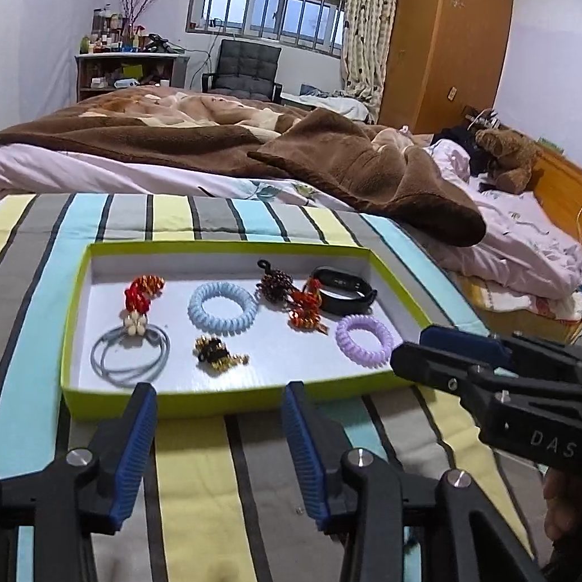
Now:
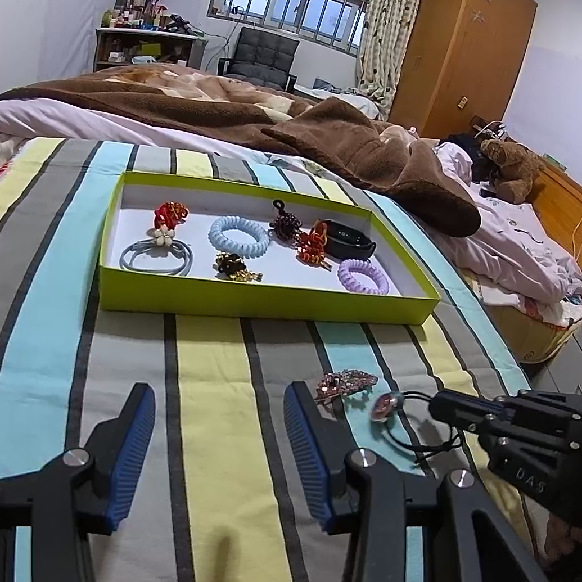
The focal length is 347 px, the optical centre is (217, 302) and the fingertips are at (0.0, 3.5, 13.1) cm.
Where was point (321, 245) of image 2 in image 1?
[315, 305]
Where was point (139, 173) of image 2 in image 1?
[108, 242]
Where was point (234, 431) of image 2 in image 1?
[219, 549]
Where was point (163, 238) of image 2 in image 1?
[135, 326]
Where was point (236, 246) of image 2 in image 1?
[218, 322]
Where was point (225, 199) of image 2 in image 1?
[206, 260]
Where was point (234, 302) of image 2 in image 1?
[216, 405]
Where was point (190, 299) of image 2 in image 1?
[168, 405]
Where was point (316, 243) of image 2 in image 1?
[309, 304]
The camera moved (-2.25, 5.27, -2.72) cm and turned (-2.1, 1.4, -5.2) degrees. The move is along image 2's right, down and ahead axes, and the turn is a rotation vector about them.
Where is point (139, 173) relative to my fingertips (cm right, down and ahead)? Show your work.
In image 1: (108, 242)
Lens distortion: too large to triangulate
Estimated depth ≈ 30.3 cm
Right of the camera ≈ -7.3 cm
Down from the camera ≈ -12.1 cm
Offset = (right, down, depth) - fingertips = (-7.3, -12.1, 30.3) - (0.0, 3.5, 13.1) = (-7.3, -15.6, 17.2) cm
Between the fingers? no
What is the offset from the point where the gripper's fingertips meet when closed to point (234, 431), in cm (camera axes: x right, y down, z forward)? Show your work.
In image 1: (219, 549)
Lens distortion: too large to triangulate
Estimated depth ≈ 17.6 cm
Right of the camera ≈ 0.9 cm
Down from the camera ≈ 6.9 cm
Offset = (right, down, depth) - fingertips = (0.9, 6.9, 17.6) - (0.0, 3.5, 13.1) = (0.9, 3.4, 4.5) cm
Between the fingers? no
